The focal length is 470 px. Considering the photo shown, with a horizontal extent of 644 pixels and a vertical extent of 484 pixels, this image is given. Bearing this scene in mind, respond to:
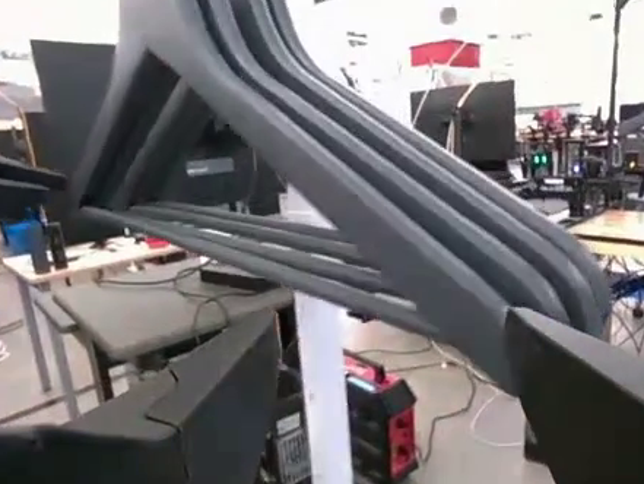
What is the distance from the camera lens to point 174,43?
0.267m

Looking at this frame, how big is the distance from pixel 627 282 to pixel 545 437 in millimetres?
2449

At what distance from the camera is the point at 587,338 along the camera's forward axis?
0.083 m

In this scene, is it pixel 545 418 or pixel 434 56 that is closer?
pixel 545 418

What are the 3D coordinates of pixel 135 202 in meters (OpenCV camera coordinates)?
(-0.167, -0.035, 0.437)

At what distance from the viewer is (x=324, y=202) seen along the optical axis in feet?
0.725

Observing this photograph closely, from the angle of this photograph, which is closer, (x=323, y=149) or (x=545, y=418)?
(x=545, y=418)

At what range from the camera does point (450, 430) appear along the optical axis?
6.684 feet

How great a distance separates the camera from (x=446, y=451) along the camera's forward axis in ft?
6.235

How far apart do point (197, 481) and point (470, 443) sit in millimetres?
2141

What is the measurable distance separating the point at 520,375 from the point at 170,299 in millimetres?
926

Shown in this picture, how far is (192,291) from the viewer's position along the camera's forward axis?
98.1cm

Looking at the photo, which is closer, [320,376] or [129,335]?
[320,376]

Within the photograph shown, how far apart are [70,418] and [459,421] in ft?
5.896

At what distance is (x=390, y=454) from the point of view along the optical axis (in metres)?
1.672

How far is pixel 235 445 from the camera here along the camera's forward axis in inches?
2.95

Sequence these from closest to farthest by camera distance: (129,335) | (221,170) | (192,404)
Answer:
(192,404) → (129,335) → (221,170)

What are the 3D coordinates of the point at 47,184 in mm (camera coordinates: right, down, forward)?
(-233, -48, 419)

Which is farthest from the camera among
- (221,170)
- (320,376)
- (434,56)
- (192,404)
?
(434,56)

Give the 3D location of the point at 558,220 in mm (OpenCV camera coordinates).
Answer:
(1159, -108, 2238)

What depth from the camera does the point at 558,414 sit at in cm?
8.2

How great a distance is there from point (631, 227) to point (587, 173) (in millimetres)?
359

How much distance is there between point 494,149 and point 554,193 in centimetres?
39.7
